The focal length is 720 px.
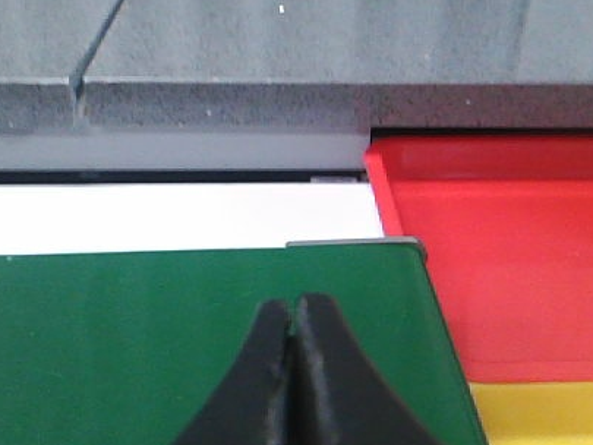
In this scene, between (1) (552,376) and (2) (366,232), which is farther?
(2) (366,232)

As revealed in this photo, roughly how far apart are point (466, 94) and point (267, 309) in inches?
17.90

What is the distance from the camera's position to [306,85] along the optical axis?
20.61 inches

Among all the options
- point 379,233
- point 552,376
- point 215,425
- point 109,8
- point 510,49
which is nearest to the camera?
point 215,425

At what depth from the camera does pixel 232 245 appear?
1.688 feet

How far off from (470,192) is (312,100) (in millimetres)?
149

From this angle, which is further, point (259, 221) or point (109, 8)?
point (109, 8)

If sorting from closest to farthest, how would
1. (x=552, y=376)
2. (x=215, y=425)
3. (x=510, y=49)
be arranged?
(x=215, y=425), (x=552, y=376), (x=510, y=49)

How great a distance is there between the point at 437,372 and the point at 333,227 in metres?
0.213

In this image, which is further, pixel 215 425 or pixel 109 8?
pixel 109 8

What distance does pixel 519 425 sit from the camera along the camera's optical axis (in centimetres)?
38.7

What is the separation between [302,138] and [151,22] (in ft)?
0.577

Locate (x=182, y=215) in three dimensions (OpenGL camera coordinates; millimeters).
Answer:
(-85, 5, -540)

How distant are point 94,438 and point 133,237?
230 mm

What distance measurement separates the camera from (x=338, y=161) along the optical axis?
0.582m

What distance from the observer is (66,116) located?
525 mm

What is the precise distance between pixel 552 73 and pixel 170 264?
1.098 ft

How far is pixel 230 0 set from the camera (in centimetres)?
66.8

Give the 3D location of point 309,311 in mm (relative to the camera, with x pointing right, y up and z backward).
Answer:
(2, -13, -108)

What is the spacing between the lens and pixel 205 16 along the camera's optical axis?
62.8cm

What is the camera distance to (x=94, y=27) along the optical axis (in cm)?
60.0

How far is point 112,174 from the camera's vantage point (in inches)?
22.71

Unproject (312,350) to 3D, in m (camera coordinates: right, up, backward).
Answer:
(0.002, -0.016, -0.095)
